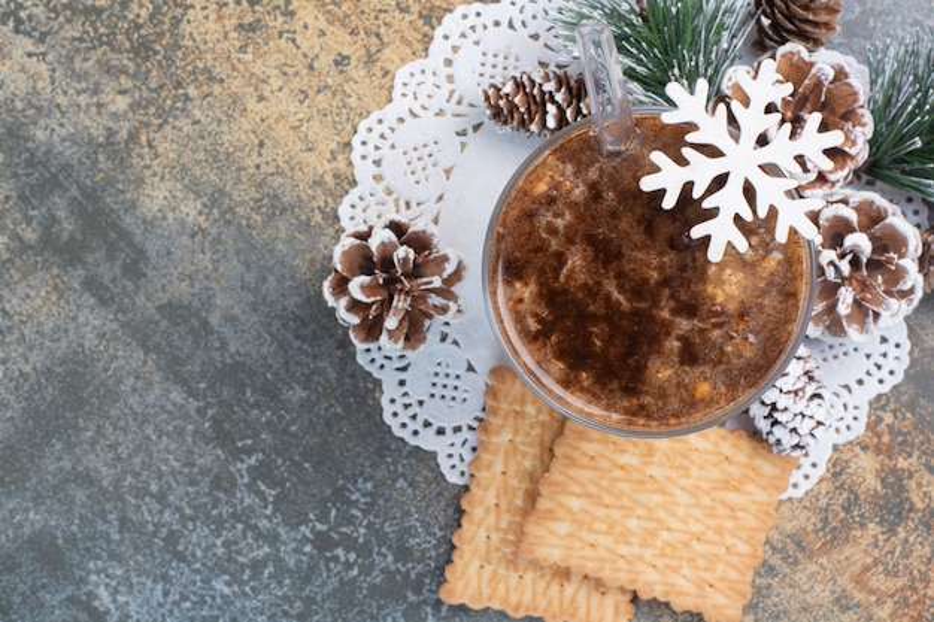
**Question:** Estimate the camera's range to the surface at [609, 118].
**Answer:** 38.5 centimetres

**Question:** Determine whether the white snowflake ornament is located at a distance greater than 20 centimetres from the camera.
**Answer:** yes

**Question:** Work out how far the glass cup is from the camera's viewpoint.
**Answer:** 39.7 centimetres

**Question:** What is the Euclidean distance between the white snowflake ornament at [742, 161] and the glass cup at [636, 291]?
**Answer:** 4.6 centimetres

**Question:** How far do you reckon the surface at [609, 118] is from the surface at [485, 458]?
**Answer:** 12.3 centimetres

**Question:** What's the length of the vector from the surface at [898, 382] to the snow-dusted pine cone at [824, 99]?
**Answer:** 9.6 centimetres

